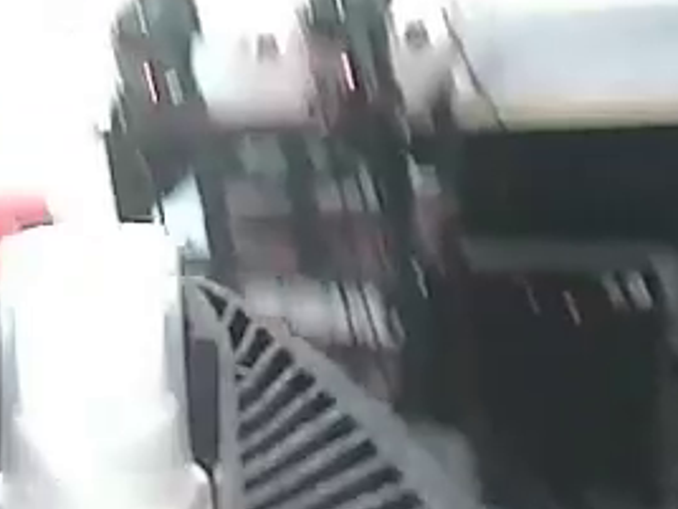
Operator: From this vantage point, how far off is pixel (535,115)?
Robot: Approx. 1.56 m.
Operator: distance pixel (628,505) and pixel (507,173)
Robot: Approx. 0.51 m.
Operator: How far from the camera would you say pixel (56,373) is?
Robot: Approx. 0.12 m.
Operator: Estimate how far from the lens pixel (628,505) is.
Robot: Approx. 1.79 m.
